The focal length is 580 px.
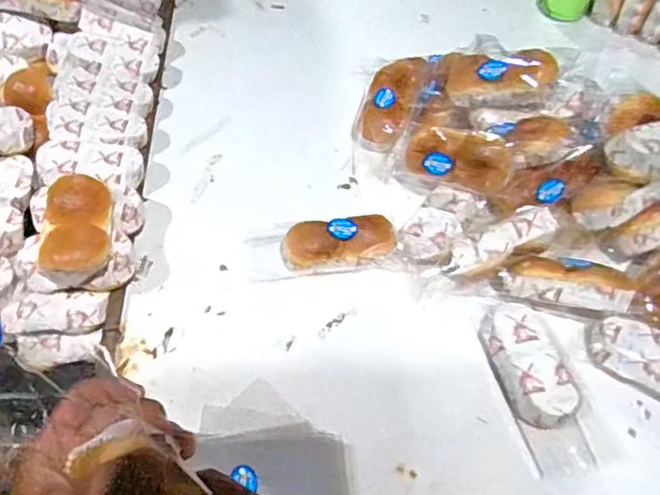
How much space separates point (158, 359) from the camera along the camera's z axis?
26.37 inches

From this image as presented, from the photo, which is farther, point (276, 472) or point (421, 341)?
point (421, 341)

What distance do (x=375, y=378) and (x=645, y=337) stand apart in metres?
0.318

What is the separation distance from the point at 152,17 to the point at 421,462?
814 millimetres

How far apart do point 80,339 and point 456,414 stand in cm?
46.0

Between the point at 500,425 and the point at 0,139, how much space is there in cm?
73.8

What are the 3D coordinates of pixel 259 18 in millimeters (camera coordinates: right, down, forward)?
(-136, -430, 1101)

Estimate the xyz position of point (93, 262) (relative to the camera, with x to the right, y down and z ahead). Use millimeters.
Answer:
(-278, 17, 658)

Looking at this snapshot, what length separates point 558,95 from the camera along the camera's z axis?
0.833m

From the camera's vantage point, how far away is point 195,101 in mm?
927

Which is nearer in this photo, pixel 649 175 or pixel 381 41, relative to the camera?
pixel 649 175

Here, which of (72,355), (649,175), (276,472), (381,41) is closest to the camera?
(276,472)

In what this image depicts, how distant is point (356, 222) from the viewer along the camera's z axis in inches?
30.34

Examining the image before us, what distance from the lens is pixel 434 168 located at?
2.697 ft

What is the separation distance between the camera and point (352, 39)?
43.56 inches

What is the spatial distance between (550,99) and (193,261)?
1.734 ft

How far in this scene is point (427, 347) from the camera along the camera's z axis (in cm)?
73.9

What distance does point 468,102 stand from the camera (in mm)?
856

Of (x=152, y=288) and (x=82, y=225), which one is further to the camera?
(x=152, y=288)

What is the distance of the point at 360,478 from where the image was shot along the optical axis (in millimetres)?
640

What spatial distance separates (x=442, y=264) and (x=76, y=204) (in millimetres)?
458

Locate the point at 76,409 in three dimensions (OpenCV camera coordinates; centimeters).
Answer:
(-16.1, 10.3, 35.3)

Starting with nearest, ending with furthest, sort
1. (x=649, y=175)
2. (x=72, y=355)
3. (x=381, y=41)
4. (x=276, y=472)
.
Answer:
(x=276, y=472) → (x=72, y=355) → (x=649, y=175) → (x=381, y=41)
